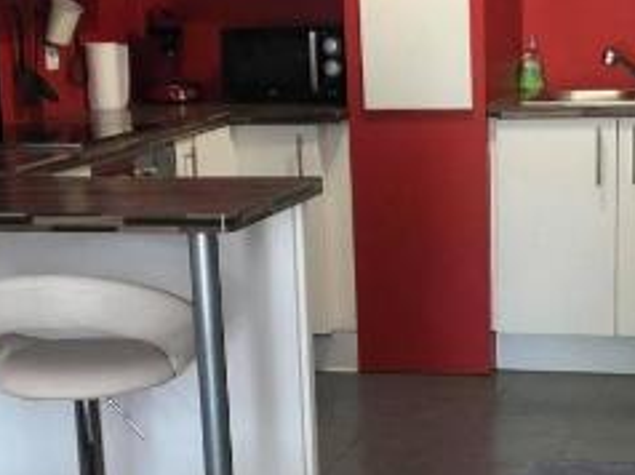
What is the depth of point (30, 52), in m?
5.94
